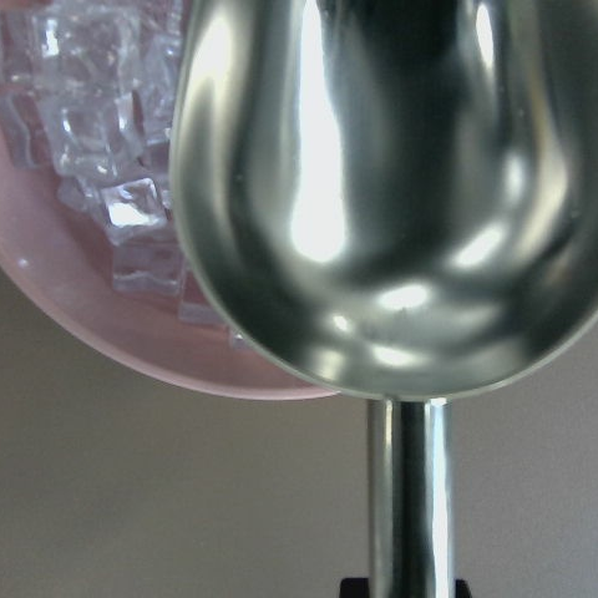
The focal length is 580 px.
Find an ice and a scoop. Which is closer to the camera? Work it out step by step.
Ice: at (16, 106), depth: about 18.2 cm
Scoop: at (406, 177), depth: about 12.5 cm
Comparison: 12.5 < 18.2
Answer: scoop
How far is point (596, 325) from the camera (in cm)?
29.2
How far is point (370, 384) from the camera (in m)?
0.118
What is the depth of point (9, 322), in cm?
25.7
